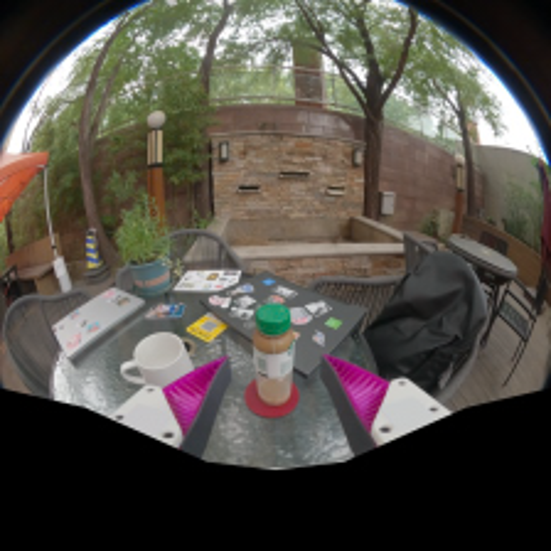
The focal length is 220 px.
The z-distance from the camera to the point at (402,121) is three hundred seven centimetres.
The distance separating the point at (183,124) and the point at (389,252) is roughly three hundred four centimetres.
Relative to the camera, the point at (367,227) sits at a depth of three hundred eighteen centimetres.
